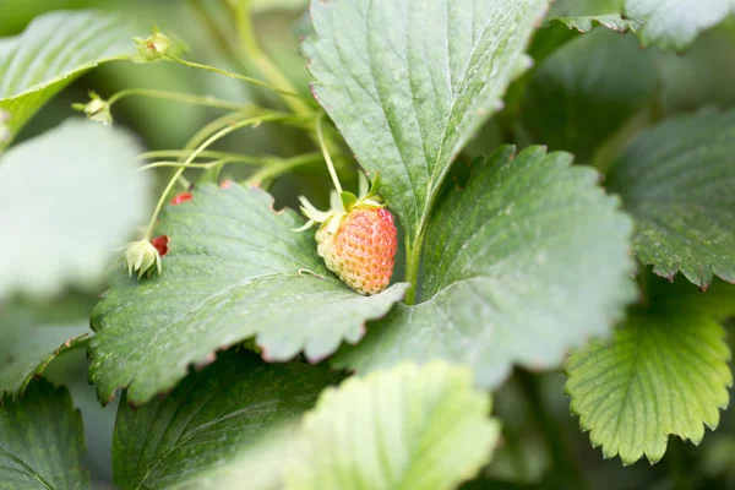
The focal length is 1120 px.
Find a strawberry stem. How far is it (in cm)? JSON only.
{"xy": [200, 151], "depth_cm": 29.1}
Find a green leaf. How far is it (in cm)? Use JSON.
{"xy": [224, 294], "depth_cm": 26.2}
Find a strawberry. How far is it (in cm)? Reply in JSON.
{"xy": [357, 239], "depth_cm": 26.8}
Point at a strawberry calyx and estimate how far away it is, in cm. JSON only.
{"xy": [342, 205], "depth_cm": 27.5}
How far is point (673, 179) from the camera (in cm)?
32.3
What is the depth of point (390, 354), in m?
0.24
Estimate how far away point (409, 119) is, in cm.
27.5
